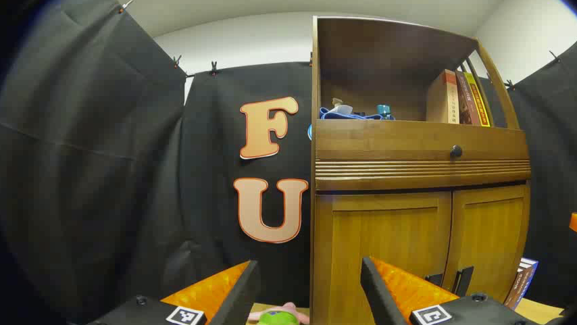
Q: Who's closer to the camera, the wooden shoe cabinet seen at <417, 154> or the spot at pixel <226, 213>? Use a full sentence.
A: Comparing how far the wooden shoe cabinet seen at <417, 154> and the spot at pixel <226, 213> are from the camera, the nearer is the wooden shoe cabinet seen at <417, 154>.
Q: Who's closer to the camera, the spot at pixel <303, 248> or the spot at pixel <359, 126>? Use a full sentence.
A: Comparing how far the spot at pixel <303, 248> and the spot at pixel <359, 126> are from the camera, the nearer is the spot at pixel <359, 126>.
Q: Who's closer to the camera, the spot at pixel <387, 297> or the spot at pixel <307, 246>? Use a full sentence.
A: Comparing how far the spot at pixel <387, 297> and the spot at pixel <307, 246> are from the camera, the nearer is the spot at pixel <387, 297>.
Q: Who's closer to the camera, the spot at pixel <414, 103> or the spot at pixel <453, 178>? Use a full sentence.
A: Comparing how far the spot at pixel <414, 103> and the spot at pixel <453, 178> are from the camera, the nearer is the spot at pixel <453, 178>.
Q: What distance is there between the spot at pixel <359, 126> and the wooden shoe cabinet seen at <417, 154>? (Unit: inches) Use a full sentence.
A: The vector from the spot at pixel <359, 126> to the wooden shoe cabinet seen at <417, 154> has a length of 4.8 inches.
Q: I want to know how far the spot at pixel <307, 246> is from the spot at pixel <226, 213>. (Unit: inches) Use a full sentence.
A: The spot at pixel <226, 213> lies at a distance from the spot at pixel <307, 246> of about 14.9 inches.
